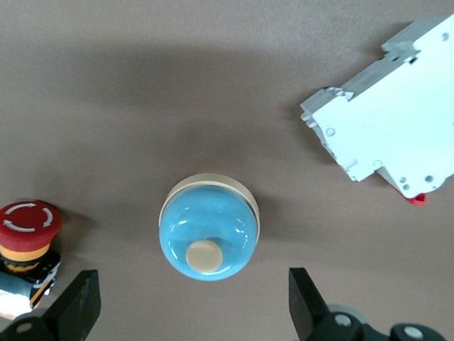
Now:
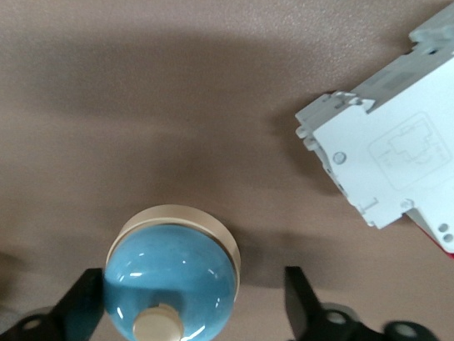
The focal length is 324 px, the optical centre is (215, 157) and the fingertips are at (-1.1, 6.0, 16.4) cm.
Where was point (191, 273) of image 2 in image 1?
[225, 220]
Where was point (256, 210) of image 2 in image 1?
[272, 177]
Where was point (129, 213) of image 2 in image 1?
[176, 180]
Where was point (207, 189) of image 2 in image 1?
[235, 161]
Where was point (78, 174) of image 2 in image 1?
[138, 151]
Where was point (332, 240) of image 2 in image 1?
[329, 199]
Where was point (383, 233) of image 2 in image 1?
[364, 193]
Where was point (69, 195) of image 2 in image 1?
[130, 167]
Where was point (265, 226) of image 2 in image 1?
[278, 189]
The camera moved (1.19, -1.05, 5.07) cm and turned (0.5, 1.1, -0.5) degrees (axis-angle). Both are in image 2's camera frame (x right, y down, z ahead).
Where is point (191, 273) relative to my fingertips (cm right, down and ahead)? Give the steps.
Match in image 1: (225, 220)
Lens distortion: small
Without the rotation = (225, 220) rotated by (-0.5, -1.1, 0.5) degrees = (218, 223)
Disparity in y = 223 - 273 = -50 px
Pixels from centre = 223 - 157 = 66 px
Depth = (focal length * move down - pixels from centre * move ahead) / disparity = (324 * (-1.05) - 66 * 5.07) / (-50) = (-340.2 - 334.62) / (-50) = -674.82 / (-50) = 13.5 cm
Right of the camera = (x - centre x) * depth / focal length = (191 - 215) * 13.5 / 324 = -1.0 cm
Down from the camera = (y - centre y) * depth / focal length = (273 - 157) * 13.5 / 324 = 4.8 cm
From the fingertips = (right, down, depth) - fingertips = (-1.0, 4.8, 13.5) - (-1.1, 6.0, 16.4) = (0.1, -1.2, -2.9) cm
Would the fingertips close on that exact spot? maybe
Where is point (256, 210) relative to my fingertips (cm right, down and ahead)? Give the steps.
Match in image 1: (272, 177)
Lens distortion: small
Without the rotation = (272, 177) rotated by (-0.5, -1.1, 0.5) degrees = (265, 180)
Disparity in y = 180 - 210 = -30 px
Pixels from centre = 180 - 157 = 23 px
Depth = (focal length * move down - pixels from centre * move ahead) / disparity = (324 * (-1.05) - 23 * 5.07) / (-30) = (-340.2 - 116.61) / (-30) = -456.81 / (-30) = 15.2 cm
Right of the camera = (x - centre x) * depth / focal length = (256 - 215) * 15.2 / 324 = 1.9 cm
Down from the camera = (y - centre y) * depth / focal length = (210 - 157) * 15.2 / 324 = 2.5 cm
From the fingertips = (right, down, depth) - fingertips = (1.9, 2.5, 15.2) - (-1.1, 6.0, 16.4) = (3.0, -3.5, -1.2) cm
Would the fingertips close on that exact spot? no
